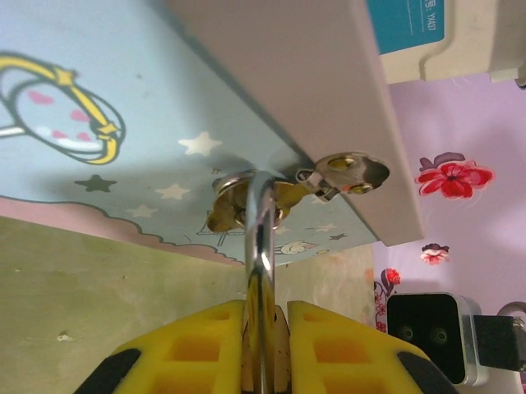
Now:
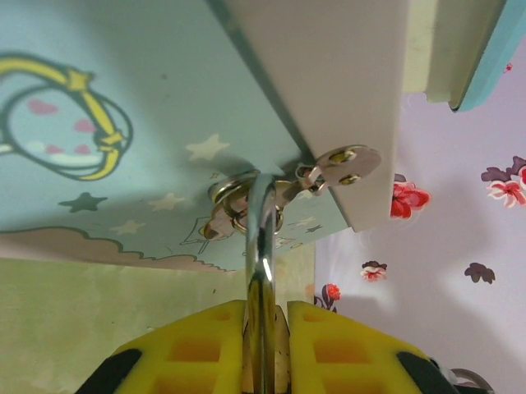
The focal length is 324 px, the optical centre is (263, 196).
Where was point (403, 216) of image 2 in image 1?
[463, 196]
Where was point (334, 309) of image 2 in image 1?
[393, 294]
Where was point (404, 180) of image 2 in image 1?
[463, 158]
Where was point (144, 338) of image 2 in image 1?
on the gripper
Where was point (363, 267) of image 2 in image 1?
[423, 250]
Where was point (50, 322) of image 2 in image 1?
[171, 282]
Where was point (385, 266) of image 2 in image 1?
[447, 248]
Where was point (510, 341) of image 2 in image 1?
out of view
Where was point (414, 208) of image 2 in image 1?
[476, 187]
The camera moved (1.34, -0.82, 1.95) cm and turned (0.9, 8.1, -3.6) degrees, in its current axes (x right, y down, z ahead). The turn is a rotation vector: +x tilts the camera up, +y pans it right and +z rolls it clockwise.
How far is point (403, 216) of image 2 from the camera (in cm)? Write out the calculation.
In image 1: (463, 196)
Lens distortion: small
With the camera's turn undone = (463, 196) rotated by (-0.9, -8.1, 3.6) degrees = (404, 211)
Parallax in y = 211 - 216 = -5 px, too small to triangulate
Depth ~ 58.7 cm
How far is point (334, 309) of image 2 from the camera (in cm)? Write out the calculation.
In image 1: (393, 294)
Lens distortion: small
With the camera's turn undone = (393, 294) rotated by (-0.9, -8.1, 3.6) degrees = (337, 301)
Parallax in y = 301 - 309 = -8 px, too small to triangulate
Depth ~ 59.2 cm
